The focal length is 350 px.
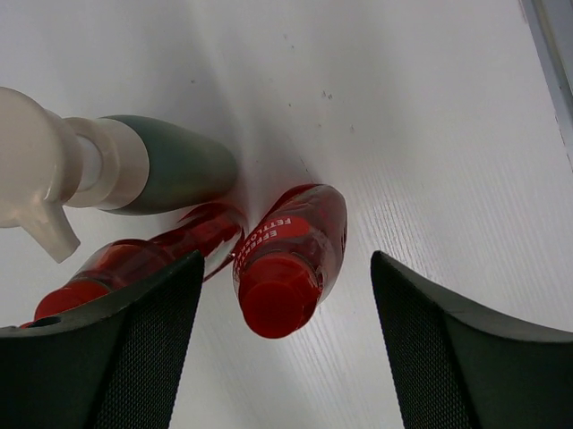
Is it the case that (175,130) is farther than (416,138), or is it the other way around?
(416,138)

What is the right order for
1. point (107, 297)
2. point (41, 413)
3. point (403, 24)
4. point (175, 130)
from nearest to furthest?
point (41, 413) → point (107, 297) → point (175, 130) → point (403, 24)

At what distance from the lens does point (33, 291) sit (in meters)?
0.341

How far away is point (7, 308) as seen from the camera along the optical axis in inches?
13.56

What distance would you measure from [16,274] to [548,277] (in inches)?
19.88

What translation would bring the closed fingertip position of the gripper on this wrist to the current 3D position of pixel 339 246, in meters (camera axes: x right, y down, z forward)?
(0.027, -0.002, 0.031)

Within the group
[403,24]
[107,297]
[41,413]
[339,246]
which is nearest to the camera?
[41,413]

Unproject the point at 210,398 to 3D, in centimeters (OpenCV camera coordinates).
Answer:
(-7.8, 17.9, 34.3)

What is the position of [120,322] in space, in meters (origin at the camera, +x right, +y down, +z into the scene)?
(-0.039, 0.024, 0.079)

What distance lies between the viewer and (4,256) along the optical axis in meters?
0.339

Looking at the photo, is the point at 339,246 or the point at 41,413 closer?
the point at 41,413

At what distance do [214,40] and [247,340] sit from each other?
0.278 m

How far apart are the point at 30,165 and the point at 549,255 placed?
380 mm

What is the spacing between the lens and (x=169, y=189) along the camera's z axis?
197 mm

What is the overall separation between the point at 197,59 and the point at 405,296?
0.288 metres

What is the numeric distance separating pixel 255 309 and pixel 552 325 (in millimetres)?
332

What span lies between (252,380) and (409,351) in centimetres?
27.2

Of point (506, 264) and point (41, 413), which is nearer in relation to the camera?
point (41, 413)

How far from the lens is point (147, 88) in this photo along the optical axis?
0.317 meters

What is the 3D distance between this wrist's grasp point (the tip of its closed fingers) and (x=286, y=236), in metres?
0.009

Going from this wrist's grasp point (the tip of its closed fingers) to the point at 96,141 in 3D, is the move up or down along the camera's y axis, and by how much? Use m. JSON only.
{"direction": "up", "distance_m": 0.048}

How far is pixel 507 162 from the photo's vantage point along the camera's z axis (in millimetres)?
307

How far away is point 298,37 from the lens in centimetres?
30.6

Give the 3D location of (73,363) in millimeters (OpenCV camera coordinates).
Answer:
(-39, 26, 62)

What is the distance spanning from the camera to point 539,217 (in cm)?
31.0

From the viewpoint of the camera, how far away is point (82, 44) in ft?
1.037

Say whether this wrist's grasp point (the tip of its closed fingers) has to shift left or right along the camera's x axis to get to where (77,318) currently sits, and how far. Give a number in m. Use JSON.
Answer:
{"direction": "left", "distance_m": 0.047}
